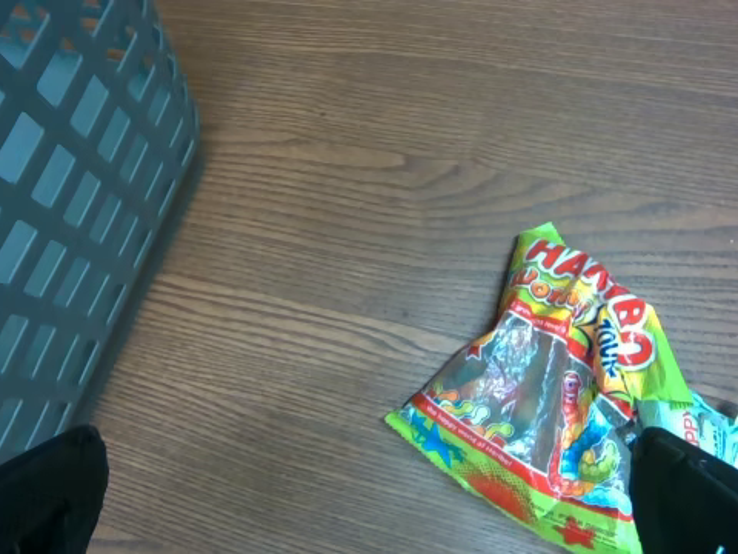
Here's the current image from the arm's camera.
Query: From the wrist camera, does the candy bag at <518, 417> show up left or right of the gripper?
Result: Right
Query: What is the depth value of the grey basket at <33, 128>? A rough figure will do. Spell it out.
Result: Eight inches
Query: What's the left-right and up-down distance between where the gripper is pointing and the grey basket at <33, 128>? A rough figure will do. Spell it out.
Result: Left by five inches, up by two inches
